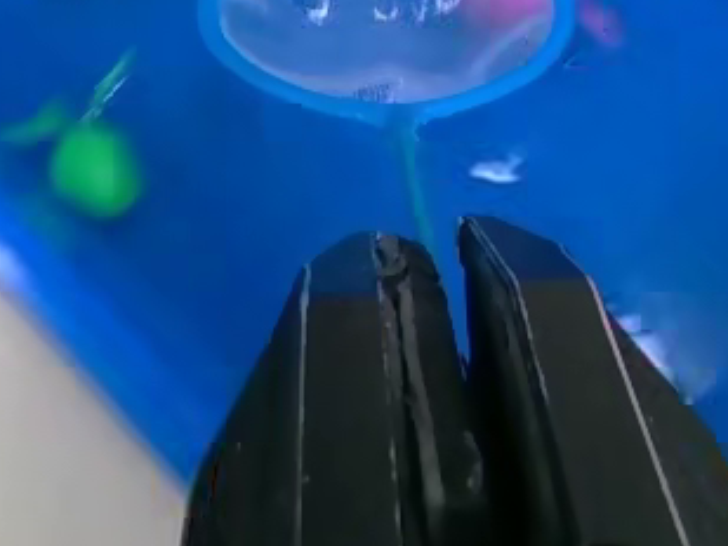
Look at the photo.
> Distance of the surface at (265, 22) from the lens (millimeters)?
180 millimeters
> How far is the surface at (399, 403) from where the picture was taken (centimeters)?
6.6 centimeters
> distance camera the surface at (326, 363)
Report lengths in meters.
0.068 meters
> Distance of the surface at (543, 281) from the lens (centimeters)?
7.4 centimeters
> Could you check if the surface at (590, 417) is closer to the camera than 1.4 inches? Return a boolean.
false
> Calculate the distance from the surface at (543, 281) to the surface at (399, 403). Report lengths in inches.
0.7 inches
